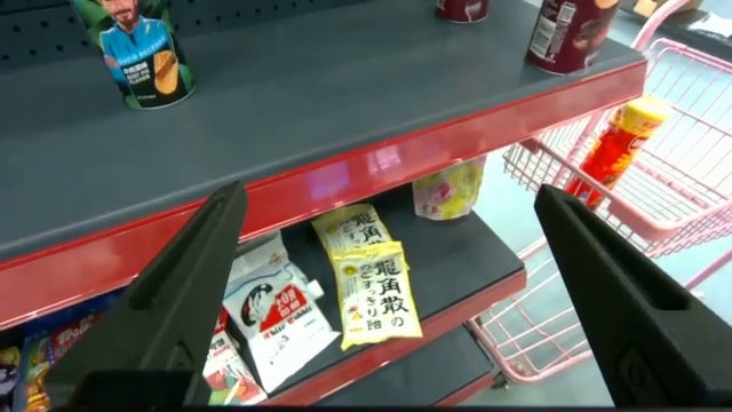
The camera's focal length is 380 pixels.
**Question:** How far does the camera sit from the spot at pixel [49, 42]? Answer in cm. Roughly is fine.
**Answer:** 41

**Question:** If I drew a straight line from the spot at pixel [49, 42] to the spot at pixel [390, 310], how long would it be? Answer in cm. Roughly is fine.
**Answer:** 56

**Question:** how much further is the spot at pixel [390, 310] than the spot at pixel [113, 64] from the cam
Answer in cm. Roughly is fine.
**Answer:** 31

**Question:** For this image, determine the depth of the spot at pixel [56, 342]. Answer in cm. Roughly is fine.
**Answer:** 58

